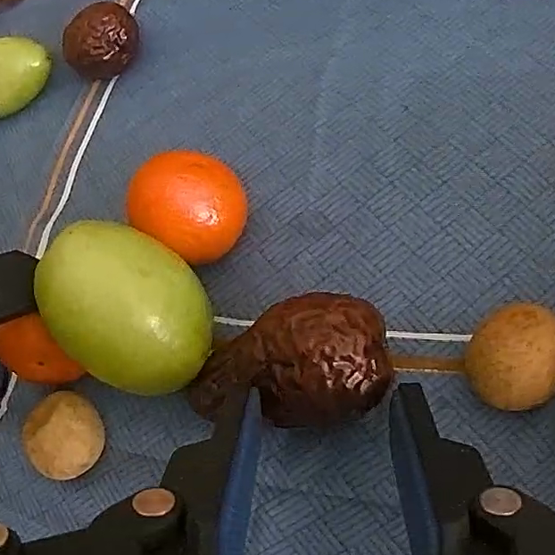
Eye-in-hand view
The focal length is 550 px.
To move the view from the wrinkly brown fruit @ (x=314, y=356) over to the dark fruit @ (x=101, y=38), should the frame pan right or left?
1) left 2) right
1) left
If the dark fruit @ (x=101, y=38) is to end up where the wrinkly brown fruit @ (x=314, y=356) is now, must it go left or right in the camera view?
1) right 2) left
1) right
